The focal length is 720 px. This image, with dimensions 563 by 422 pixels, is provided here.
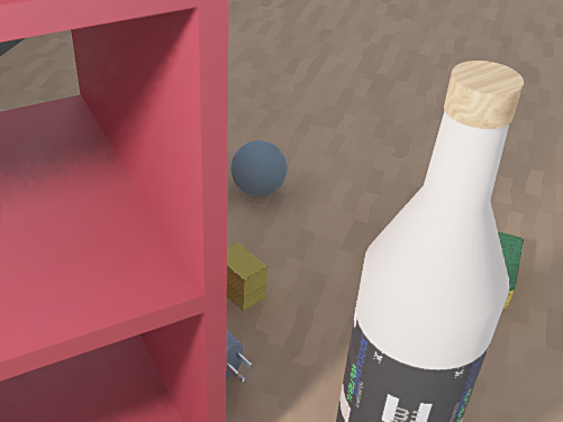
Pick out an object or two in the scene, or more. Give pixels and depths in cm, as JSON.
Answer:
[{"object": "block", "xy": [245, 277], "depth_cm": 58.7}, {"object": "ball", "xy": [259, 168], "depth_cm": 69.6}, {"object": "bottle", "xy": [428, 303], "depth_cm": 35.8}]

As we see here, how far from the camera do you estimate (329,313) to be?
24.13 inches

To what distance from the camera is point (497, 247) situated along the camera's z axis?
14.27 inches

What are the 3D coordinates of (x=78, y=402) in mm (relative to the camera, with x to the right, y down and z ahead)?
(-148, 140, 512)

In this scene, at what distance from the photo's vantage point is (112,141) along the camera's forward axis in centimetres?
46.7

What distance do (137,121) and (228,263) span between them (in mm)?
226

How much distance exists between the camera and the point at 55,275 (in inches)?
14.77

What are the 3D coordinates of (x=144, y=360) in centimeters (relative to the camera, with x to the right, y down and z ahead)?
(-10.6, 11.6, 54.5)

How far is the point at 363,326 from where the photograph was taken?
1.303 feet

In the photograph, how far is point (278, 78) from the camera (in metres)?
0.932

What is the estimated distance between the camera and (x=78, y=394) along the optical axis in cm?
51.7

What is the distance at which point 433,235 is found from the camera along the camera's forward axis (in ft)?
1.148
